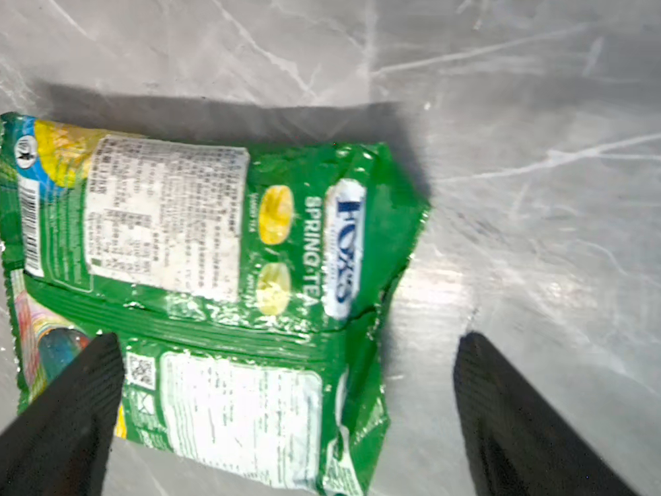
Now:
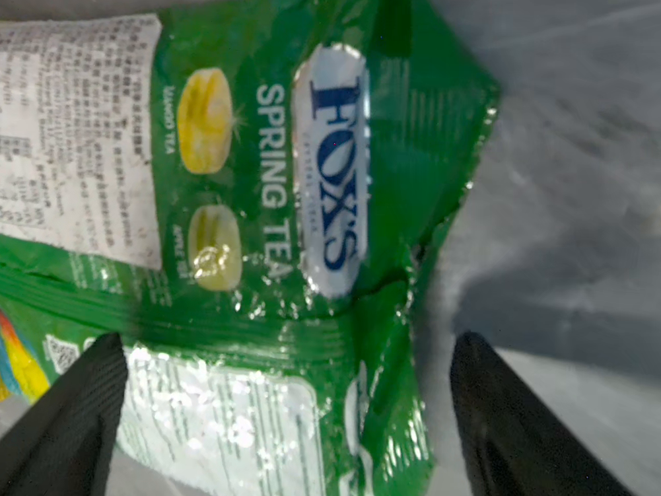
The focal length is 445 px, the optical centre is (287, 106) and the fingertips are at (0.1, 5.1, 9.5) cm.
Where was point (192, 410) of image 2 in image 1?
[238, 399]
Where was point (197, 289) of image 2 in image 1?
[257, 314]
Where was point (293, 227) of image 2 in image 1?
[321, 277]
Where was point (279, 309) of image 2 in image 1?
[307, 326]
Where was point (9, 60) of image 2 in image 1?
[140, 164]
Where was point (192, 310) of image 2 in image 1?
[251, 329]
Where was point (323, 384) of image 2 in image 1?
[326, 375]
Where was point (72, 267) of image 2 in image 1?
[167, 301]
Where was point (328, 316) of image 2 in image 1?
[334, 331]
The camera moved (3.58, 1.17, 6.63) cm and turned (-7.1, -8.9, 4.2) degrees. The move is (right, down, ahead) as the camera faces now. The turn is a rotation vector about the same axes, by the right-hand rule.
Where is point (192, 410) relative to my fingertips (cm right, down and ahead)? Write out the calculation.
In image 1: (238, 399)
Lens distortion: small
With the camera's turn undone = (238, 399) rotated by (7.1, 8.9, -4.2) degrees = (326, 325)
Disparity in x = 326 − 192 = 134 px
Pixels from centre = 326 − 287 = 39 px
Depth = (focal length × move right − pixels from centre × move ahead) ÷ disparity = (445 × 3.58 − 39 × 6.63) ÷ 134 = (1593.1 − 258.57) ÷ 134 = 1334.53 ÷ 134 = 10.0 cm
Right of the camera ≈ -2.1 cm
Down from the camera ≈ 6.3 cm
Offset = (right, down, depth) − fingertips = (-2.1, 6.3, 10.0) − (0.1, 5.1, 9.5) = (-2.2, 1.2, 0.5) cm
Between the fingers? maybe
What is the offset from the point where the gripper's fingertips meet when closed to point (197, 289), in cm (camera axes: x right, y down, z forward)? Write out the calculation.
In image 1: (257, 314)
Lens distortion: small
With the camera's turn undone = (257, 314) rotated by (7.1, 8.9, -4.2) degrees = (339, 250)
Disparity in x = 339 − 197 = 142 px
Pixels from centre = 339 − 287 = 52 px
Depth = (focal length × move right − pixels from centre × move ahead) ÷ disparity = (445 × 3.58 − 52 × 6.63) ÷ 142 = (1593.1 − 344.76) ÷ 142 = 1248.34 ÷ 142 = 8.8 cm
Right of the camera ≈ -1.8 cm
Down from the camera ≈ 3.4 cm
Offset = (right, down, depth) − fingertips = (-1.8, 3.4, 8.8) − (0.1, 5.1, 9.5) = (-1.9, -1.7, -0.7) cm
Between the fingers? no
